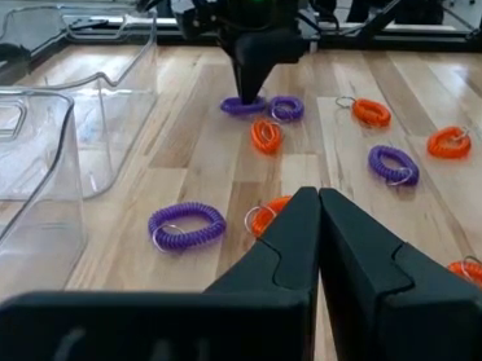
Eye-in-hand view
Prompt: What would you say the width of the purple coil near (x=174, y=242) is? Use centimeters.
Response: 5.2

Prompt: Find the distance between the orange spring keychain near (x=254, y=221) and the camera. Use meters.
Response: 0.318

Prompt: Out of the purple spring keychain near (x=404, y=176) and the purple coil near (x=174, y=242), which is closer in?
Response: purple coil

